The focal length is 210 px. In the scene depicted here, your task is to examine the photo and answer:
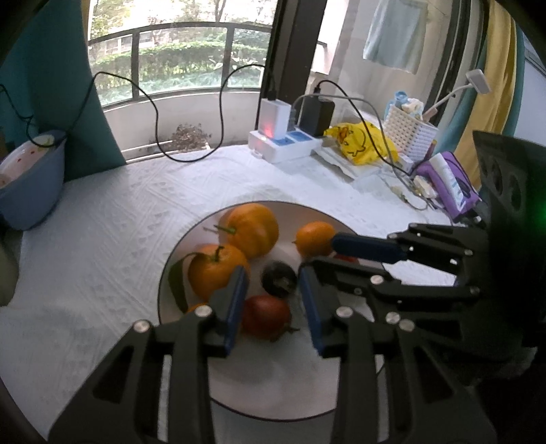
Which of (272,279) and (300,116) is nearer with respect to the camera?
(272,279)

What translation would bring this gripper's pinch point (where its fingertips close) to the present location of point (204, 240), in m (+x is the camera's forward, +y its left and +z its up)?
(0.023, 0.051, 0.020)

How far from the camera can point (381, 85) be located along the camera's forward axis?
1.353m

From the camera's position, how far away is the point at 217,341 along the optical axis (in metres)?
0.065

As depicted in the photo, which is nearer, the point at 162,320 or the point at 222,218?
the point at 162,320

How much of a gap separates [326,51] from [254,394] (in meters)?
2.407

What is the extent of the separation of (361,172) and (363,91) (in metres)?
1.917

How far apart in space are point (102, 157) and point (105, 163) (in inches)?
0.47

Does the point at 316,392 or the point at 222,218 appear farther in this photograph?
the point at 222,218

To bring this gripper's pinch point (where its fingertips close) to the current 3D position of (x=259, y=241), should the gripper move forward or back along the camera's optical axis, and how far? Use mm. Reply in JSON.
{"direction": "forward", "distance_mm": 24}

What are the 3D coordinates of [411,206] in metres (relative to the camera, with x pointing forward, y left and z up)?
(0.286, -0.229, 0.023)

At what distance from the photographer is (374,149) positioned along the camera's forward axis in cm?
28.2

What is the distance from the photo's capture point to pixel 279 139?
303 millimetres

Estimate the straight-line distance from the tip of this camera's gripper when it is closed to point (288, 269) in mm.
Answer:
22

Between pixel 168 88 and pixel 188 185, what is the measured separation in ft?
5.446

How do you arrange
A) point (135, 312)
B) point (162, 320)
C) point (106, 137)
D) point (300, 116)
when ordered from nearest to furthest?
1. point (162, 320)
2. point (135, 312)
3. point (106, 137)
4. point (300, 116)

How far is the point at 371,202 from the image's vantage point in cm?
27.3

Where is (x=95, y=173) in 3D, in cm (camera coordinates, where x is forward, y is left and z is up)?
(22.1, 26.1, 7.0)

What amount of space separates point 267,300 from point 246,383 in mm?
60

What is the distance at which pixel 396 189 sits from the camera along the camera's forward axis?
30.4cm

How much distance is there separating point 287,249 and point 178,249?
0.095 m

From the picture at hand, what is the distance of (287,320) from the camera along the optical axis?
0.399ft

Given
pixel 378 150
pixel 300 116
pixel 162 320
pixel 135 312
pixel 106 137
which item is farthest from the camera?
pixel 300 116

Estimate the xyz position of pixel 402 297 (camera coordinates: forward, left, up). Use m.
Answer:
(0.083, -0.065, -0.038)

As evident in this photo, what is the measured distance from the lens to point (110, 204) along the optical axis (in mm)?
190

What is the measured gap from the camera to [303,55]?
0.298m

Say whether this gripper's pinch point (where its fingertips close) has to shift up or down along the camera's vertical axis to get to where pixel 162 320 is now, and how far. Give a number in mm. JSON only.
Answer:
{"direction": "down", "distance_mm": 26}
